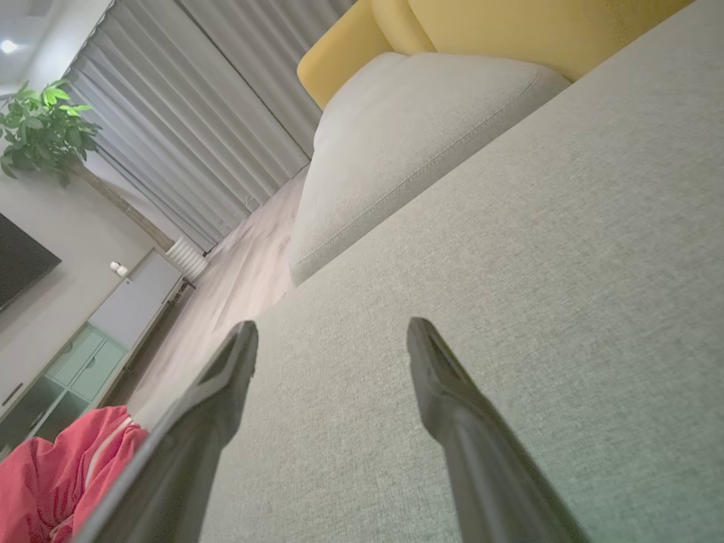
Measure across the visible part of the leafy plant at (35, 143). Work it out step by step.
Physical size ~ 79.3 cm
Edges: (4, 174), (75, 104)
Apparent size = sqrt((75 - 4)**2 + (174 - 104)**2) = 100 px
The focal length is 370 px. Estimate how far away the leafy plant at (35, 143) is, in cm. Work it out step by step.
Distance from the camera = focal length * physical size / apparent size = 370 * 79.3 / 100 = 293.4 cm
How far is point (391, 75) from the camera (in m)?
1.296
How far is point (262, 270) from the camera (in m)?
2.159
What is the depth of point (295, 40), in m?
3.161
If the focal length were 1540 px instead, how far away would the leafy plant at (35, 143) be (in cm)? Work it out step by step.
Distance from the camera = focal length * physical size / apparent size = 1540 * 79.3 / 100 = 1221.2 cm
